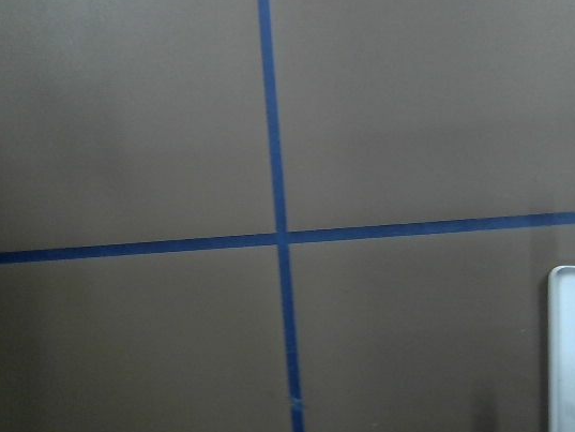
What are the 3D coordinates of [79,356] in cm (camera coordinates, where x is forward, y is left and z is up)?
(44.0, 17.9, -12.1)

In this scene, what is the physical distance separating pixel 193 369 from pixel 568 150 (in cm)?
35.4

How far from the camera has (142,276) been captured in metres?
0.432

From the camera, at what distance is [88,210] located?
1.438ft

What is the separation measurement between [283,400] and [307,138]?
0.217m

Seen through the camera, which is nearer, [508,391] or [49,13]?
[508,391]

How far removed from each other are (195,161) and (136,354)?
172 mm

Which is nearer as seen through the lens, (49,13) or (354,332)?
(354,332)

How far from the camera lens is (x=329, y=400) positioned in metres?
0.411

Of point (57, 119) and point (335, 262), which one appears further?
point (57, 119)

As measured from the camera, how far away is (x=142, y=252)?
0.432 metres

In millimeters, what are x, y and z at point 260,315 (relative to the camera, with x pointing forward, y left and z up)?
(419, 22, -83)

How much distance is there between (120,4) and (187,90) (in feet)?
0.322

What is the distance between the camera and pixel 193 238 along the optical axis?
42.6 centimetres

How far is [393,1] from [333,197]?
0.554 feet

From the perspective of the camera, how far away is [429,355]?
0.401 meters

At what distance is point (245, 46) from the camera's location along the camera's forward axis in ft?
1.376

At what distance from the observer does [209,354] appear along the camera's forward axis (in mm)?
425

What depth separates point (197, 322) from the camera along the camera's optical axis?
0.426 m

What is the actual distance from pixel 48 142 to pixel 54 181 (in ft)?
0.116

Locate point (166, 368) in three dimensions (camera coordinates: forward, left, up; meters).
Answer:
(0.430, 0.102, -0.129)
